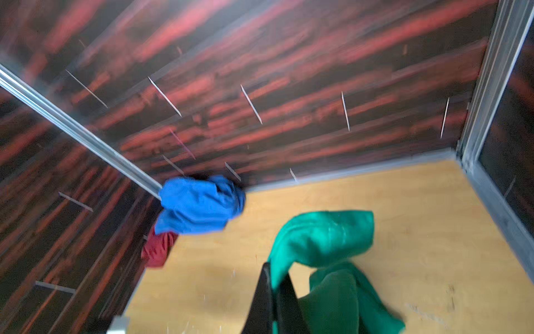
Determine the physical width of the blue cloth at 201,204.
19.9 centimeters
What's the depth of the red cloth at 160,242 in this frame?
76.2 centimeters
